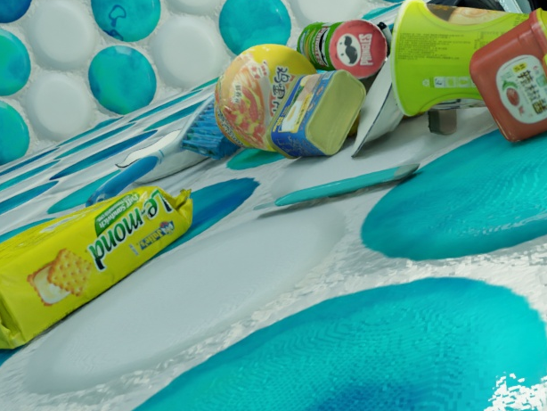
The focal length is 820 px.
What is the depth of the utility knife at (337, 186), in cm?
73.0
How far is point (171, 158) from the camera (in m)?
1.127
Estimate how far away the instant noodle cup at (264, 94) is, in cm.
108.0
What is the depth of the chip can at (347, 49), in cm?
107.0
